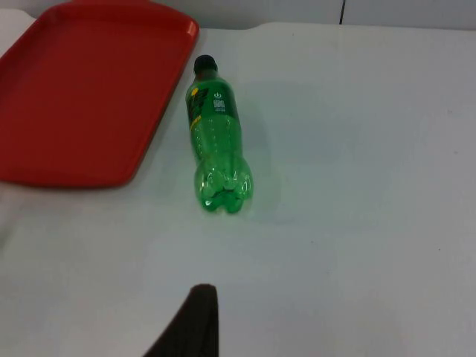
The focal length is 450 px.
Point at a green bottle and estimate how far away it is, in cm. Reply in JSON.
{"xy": [224, 181], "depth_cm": 45.7}
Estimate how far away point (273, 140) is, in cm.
55.9
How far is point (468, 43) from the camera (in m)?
0.689
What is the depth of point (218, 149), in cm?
47.6
